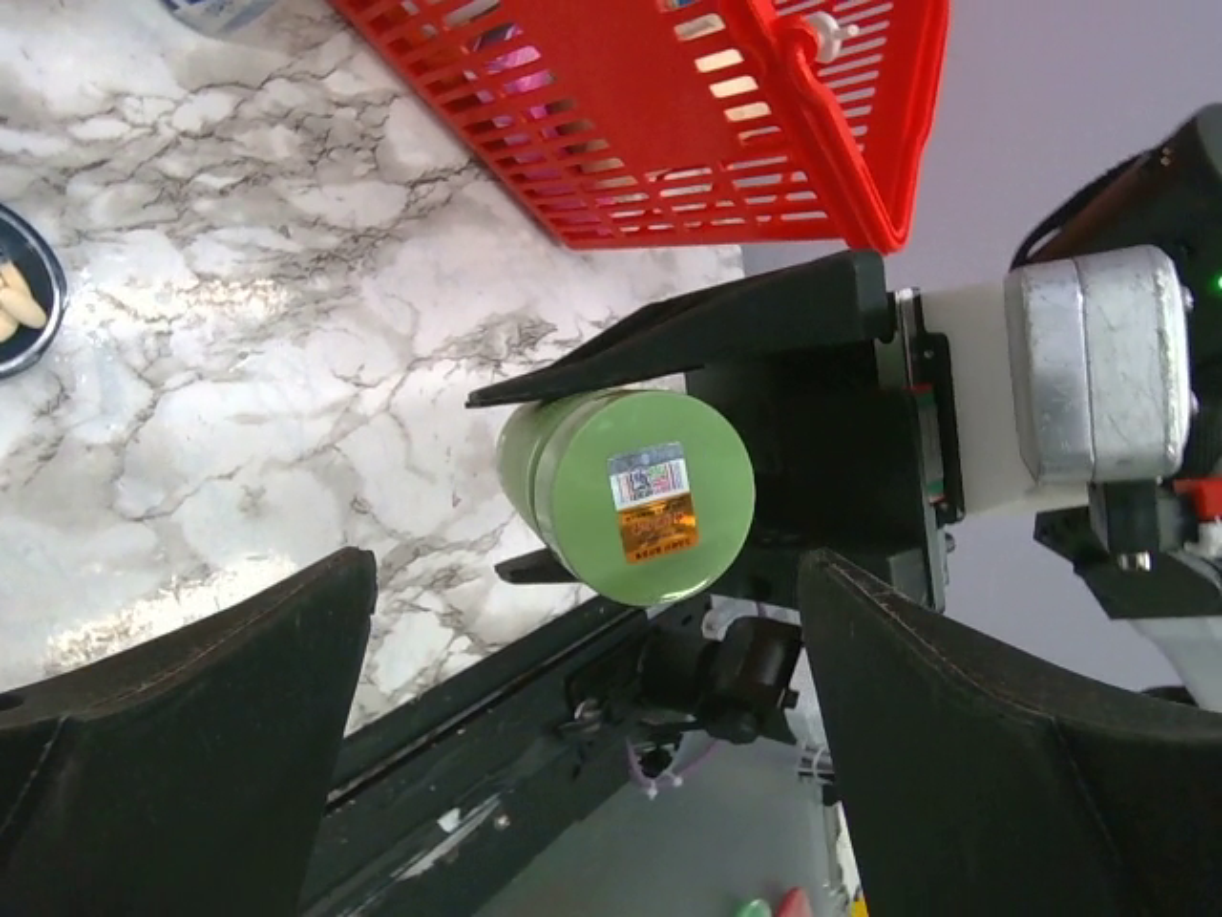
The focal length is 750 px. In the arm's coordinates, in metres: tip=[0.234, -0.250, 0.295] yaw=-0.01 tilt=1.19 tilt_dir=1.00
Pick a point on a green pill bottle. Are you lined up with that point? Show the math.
Green pill bottle: at (634, 482)
Spot straight below the gripper: (89, 527)
Gap right in the picture ≈ 0.020 m
Gap up in the picture ≈ 0.016 m
Picture right, in the arm's axes = (cos(yaw), sin(yaw)) = (cos(-0.01), sin(-0.01)) = (1.000, -0.010)
Picture up, in the arm's axes = (-sin(yaw), cos(yaw)) = (0.010, 1.000)
Move = gap right × picture right + gap up × picture up = 0.020 × (1.000, -0.010) + 0.016 × (0.010, 1.000) = (0.020, 0.016) m
Goal = tip + move = (0.234, -0.250) + (0.020, 0.016) = (0.254, -0.234) m
Distance to move = √(0.020² + 0.016²) = 0.026 m
Lined up (within 0.02 m)? 0.026 ≥ 0.02, so no
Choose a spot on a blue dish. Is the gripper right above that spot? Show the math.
Blue dish: at (23, 247)
Spot straight below the gripper: (89, 527)
Gap right in the picture ≈ -0.029 m
Gap up in the picture ≈ 0.111 m
Picture right, in the arm's axes = (cos(yaw), sin(yaw)) = (cos(-0.01), sin(-0.01)) = (1.000, -0.010)
Picture up, in the arm's axes = (-sin(yaw), cos(yaw)) = (0.010, 1.000)
Move = gap right × picture right + gap up × picture up = -0.029 × (1.000, -0.010) + 0.111 × (0.010, 1.000) = (-0.028, 0.111) m
Goal = tip + move = (0.234, -0.250) + (-0.028, 0.111) = (0.206, -0.139) m
Distance to move = √((-0.028)² + 0.111²) = 0.114 m
Lined up (within 0.02 m)? 0.114 ≥ 0.02, so no
